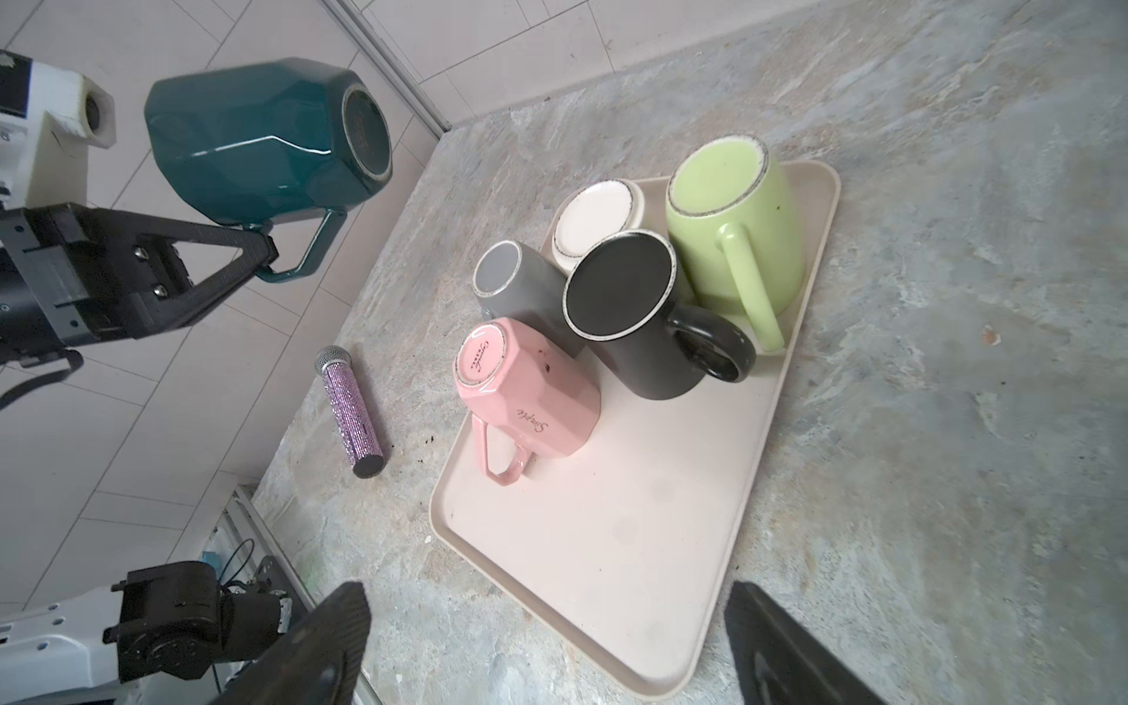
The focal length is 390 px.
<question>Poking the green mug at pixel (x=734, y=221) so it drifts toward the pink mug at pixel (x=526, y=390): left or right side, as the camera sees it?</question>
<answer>right</answer>
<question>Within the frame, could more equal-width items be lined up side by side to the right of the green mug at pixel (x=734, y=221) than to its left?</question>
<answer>no</answer>
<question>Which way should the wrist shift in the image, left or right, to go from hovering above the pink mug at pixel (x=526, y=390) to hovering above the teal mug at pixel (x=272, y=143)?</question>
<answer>left</answer>
